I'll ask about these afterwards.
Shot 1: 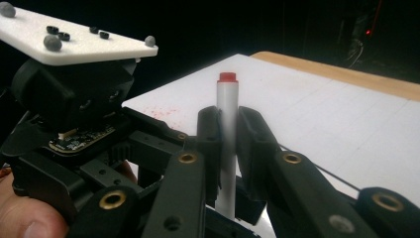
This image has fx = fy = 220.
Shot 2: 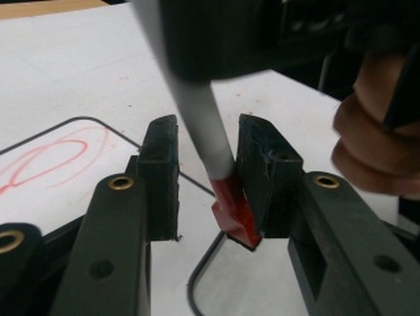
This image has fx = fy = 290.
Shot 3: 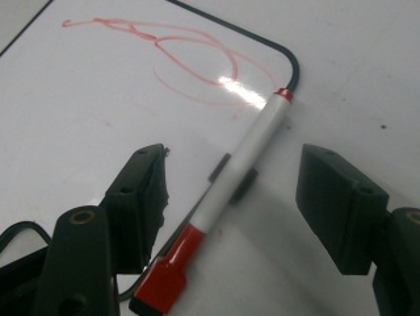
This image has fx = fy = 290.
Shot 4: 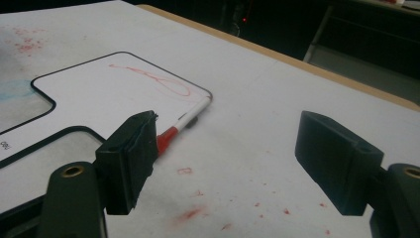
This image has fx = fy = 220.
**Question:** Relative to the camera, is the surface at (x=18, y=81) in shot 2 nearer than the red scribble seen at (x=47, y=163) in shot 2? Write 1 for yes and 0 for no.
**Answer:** 0

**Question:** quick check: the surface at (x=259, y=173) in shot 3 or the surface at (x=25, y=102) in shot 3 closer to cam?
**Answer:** The surface at (x=259, y=173) in shot 3, it seems.

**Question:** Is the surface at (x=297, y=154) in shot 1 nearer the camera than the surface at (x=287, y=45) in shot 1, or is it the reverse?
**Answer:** Closer: the surface at (x=297, y=154) in shot 1

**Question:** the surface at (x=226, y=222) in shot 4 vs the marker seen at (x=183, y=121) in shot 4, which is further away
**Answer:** My answer is the marker seen at (x=183, y=121) in shot 4.

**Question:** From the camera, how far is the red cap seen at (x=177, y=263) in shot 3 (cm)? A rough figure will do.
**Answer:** Maybe 13 cm.

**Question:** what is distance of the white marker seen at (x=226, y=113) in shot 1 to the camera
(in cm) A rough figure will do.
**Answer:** The depth is 9 cm.

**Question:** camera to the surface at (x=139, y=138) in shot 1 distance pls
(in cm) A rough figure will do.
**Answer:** Looks like 14 cm.

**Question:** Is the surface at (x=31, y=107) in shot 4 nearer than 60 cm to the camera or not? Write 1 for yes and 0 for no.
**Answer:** 1

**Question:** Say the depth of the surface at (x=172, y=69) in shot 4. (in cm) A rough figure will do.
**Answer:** It's roughly 37 cm from the lens.

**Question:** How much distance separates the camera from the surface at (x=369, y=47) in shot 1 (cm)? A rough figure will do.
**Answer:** Depth: 161 cm.

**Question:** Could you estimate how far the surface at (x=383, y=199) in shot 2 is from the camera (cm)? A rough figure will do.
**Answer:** I'd say 29 cm.

